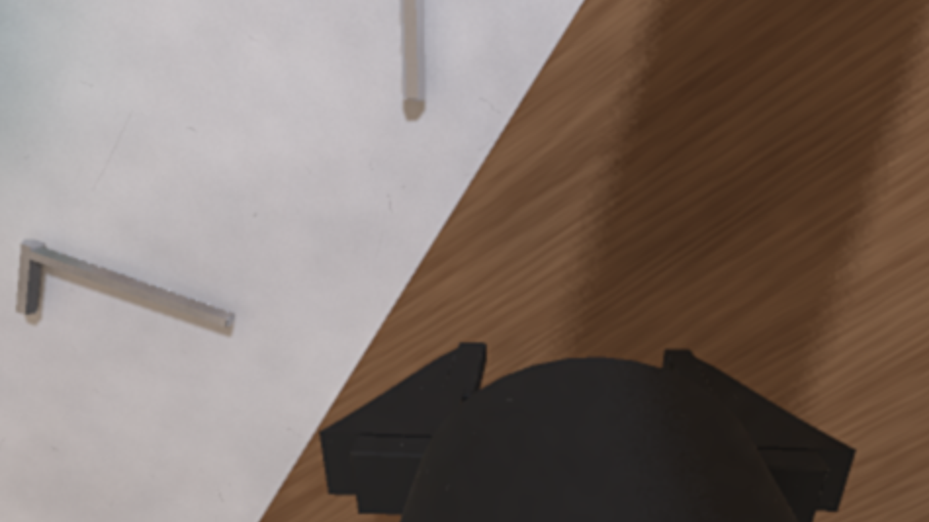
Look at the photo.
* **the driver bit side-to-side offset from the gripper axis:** Left 4.9 cm.
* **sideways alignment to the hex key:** Left 16.4 cm.
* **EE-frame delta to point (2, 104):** Left 18.4 cm / up 7.2 cm / forward 3.4 cm.
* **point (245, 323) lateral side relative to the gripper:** Left.
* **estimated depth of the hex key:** 18.5 cm.
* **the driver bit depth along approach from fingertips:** 3.1 cm.
